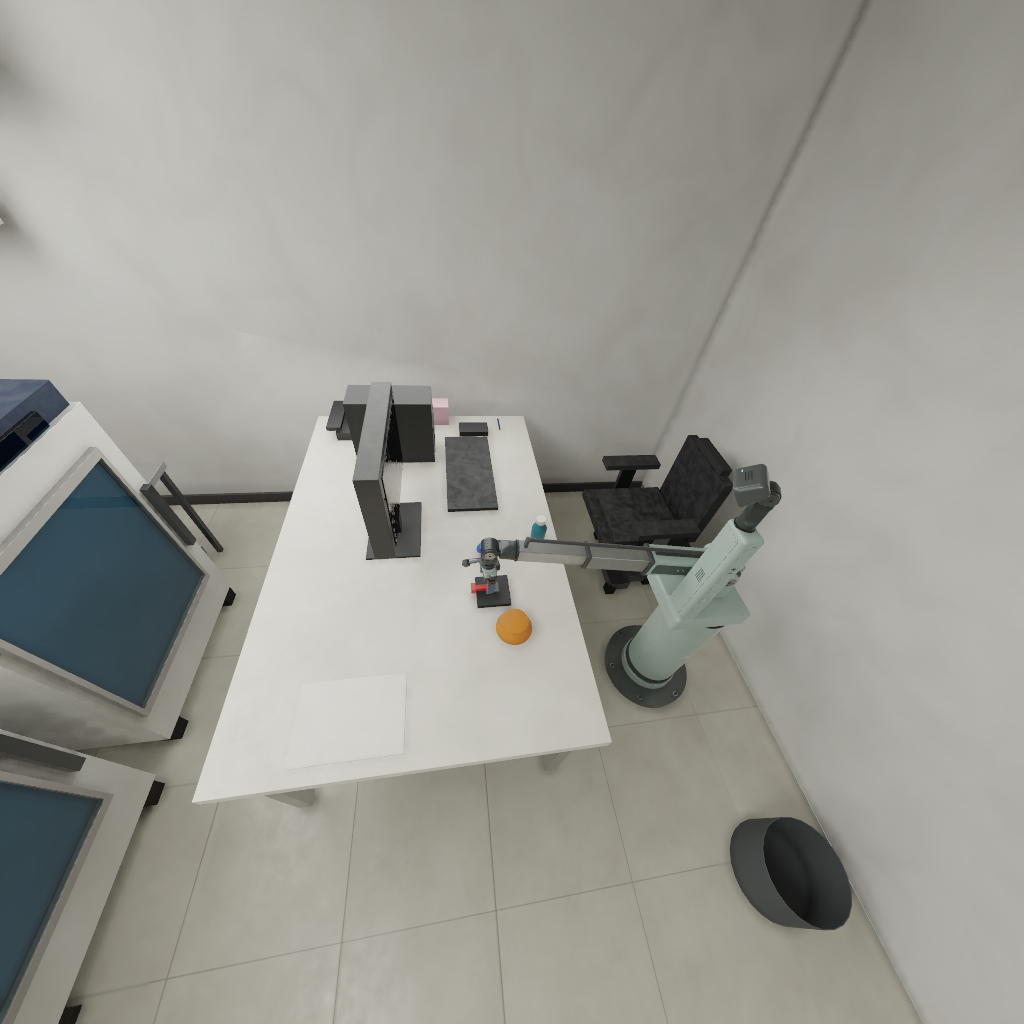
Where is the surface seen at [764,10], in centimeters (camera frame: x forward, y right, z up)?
(152.2, 99.1, 196.9)

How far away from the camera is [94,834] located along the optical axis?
1390mm

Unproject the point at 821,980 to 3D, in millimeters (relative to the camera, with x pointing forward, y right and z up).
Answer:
(1546, 1234, -1868)

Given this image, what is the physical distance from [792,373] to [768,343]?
0.251m

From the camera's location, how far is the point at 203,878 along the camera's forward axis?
5.178ft

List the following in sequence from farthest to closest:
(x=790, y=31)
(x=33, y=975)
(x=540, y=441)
1. (x=540, y=441)
2. (x=790, y=31)
3. (x=33, y=975)

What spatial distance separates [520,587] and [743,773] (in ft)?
5.160

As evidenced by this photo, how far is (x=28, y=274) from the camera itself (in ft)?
5.940

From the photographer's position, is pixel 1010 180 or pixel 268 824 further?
pixel 268 824

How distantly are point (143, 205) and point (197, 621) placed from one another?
194.3 centimetres

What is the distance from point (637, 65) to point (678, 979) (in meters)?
3.653

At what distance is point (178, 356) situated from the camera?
2165 millimetres

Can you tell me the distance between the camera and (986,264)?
4.056 ft

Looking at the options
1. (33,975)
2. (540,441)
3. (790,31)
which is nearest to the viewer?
(33,975)

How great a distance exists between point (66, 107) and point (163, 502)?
151.9 cm

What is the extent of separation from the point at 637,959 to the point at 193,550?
2721 mm

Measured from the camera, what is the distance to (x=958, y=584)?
1.337 metres

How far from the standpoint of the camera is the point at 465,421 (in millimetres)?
2516

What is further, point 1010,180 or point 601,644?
point 601,644

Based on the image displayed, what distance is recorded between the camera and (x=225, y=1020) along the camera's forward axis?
53.27 inches

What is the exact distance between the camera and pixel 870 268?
5.148 feet

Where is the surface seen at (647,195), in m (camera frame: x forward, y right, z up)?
(1.913, 0.669, 1.562)

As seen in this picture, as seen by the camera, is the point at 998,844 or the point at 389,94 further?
the point at 389,94
